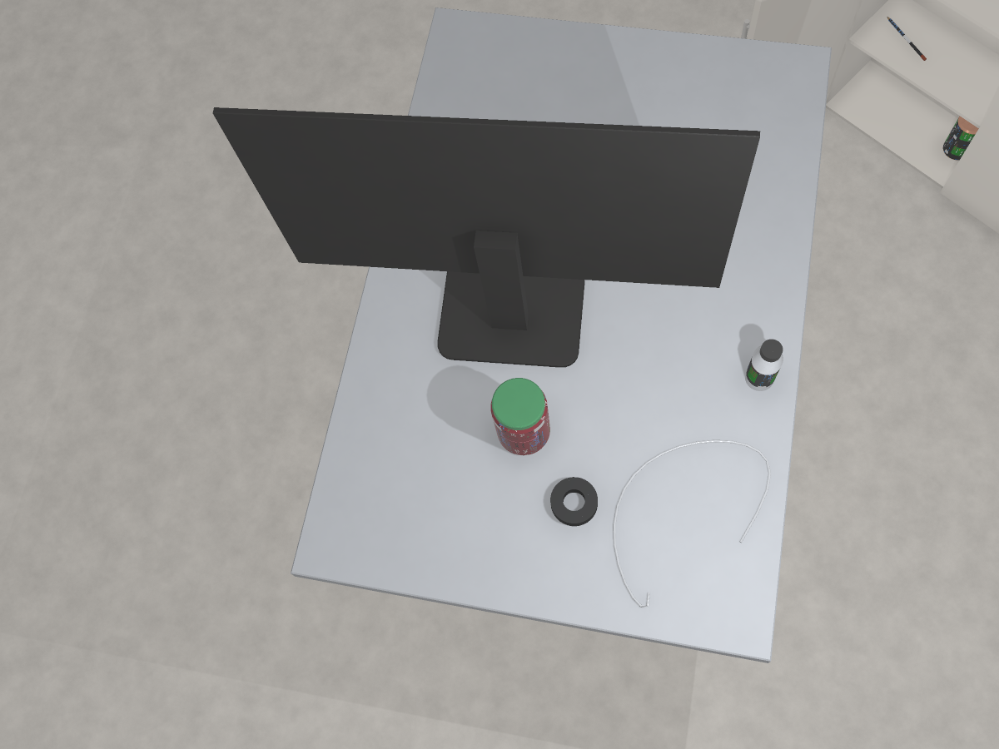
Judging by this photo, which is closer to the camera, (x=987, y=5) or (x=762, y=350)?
(x=762, y=350)

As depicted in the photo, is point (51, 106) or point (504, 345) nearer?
point (504, 345)

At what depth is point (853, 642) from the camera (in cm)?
220.8

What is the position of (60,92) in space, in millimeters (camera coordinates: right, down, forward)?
(-1214, -779, 2885)

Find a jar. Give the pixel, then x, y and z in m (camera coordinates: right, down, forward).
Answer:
[520, 416], at (0.029, 0.058, 1.437)

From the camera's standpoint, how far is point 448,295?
5.405 feet

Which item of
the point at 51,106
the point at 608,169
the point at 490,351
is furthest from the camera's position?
the point at 51,106

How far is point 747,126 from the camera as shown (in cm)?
172.3

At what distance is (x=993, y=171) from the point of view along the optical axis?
7.760 ft

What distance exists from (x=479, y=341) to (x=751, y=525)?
489mm

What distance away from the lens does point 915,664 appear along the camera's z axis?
218.3 cm

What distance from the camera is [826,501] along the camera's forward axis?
2317 millimetres

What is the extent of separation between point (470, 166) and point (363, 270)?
4.650 feet

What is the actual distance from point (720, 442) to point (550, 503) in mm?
268

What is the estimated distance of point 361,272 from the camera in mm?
2612

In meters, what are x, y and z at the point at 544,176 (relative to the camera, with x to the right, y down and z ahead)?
(0.054, -0.234, 1.236)

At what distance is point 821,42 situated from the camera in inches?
91.89

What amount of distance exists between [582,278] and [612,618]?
48.1 centimetres

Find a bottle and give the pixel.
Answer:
(764, 365)
